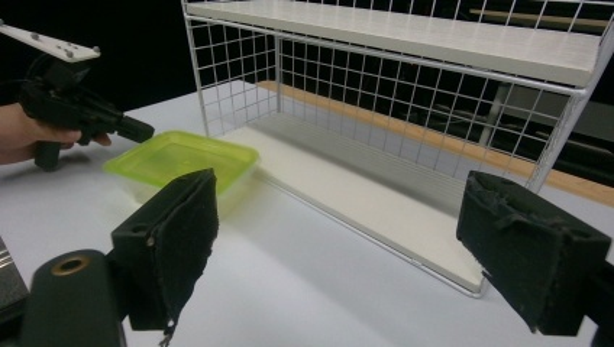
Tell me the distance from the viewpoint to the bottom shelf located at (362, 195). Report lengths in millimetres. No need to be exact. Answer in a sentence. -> The camera is 374 millimetres from the bottom shelf located at (362, 195).
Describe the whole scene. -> A white wire rack with pale shelves stands on a white table, and a plastic container with a yellow-green lid sits beside it. On the left, a hand holds a black device near the container. Two dark gripper jaws are visible in the foreground.
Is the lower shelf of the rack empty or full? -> The lower shelf is empty.
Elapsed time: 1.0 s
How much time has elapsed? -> 1.0 s
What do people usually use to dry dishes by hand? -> A dish towel
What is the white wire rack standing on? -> A white table
